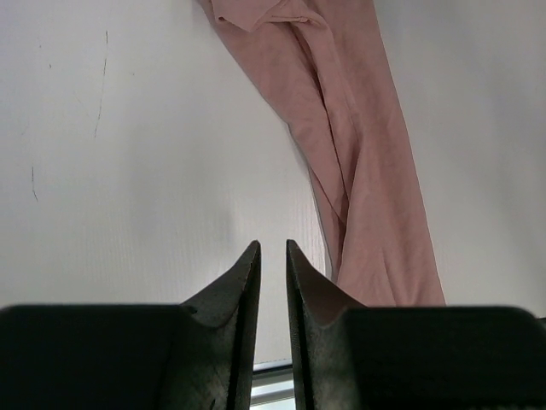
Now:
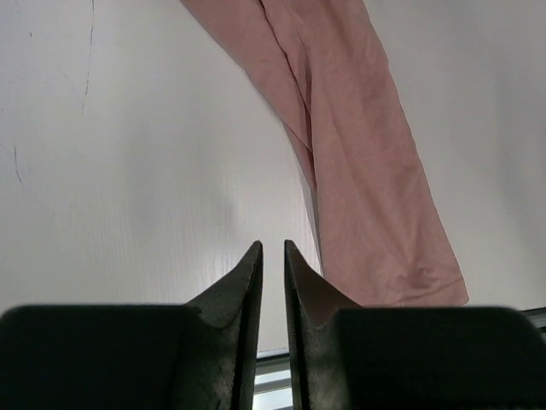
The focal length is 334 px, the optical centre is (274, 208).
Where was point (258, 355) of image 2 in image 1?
[259, 366]
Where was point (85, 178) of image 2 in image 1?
[96, 196]
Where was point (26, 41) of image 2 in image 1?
[47, 72]
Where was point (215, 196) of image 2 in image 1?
[218, 211]
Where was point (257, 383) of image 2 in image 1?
[256, 393]
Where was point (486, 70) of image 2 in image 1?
[473, 91]
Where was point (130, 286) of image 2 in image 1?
[136, 298]
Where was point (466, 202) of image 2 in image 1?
[458, 215]
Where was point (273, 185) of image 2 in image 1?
[272, 201]
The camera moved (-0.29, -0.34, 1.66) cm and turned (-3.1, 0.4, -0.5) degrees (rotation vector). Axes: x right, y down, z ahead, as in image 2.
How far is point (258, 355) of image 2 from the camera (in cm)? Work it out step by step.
Match in image 1: (259, 366)
Lens distortion: small
With the camera's turn undone = (259, 366) rotated by (3.1, -0.4, 0.5) degrees = (256, 344)
Disparity in y = 344 − 355 = -11 px
Pixels from centre = 344 − 208 = 136 px
Depth = (focal length × move down − pixels from centre × move ahead) / disparity = (334 × (-0.34) − 136 × 1.66) / (-11) = (-113.56 − 225.76) / (-11) = -339.32 / (-11) = 30.8 cm
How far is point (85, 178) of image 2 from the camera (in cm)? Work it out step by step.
Match in image 1: (96, 196)
Lens distortion: small
With the camera's turn undone = (96, 196) rotated by (3.1, -0.4, 0.5) degrees = (93, 176)
Disparity in x = 93 − 85 = 8 px, too small to triangulate
Estimated depth ≈ 27.4 cm
